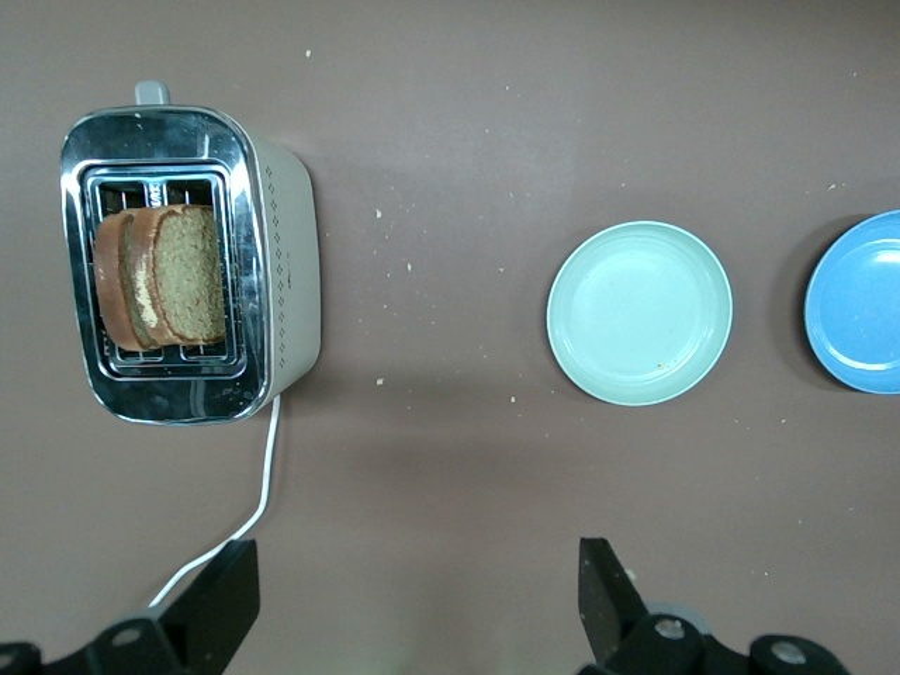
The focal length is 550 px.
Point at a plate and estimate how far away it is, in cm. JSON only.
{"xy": [639, 308], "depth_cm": 59.6}
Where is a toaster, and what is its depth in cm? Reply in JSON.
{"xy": [148, 153], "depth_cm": 40.5}
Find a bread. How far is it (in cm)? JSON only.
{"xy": [158, 274], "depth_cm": 37.9}
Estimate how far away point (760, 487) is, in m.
0.636
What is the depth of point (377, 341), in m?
0.613
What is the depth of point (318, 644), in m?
0.679
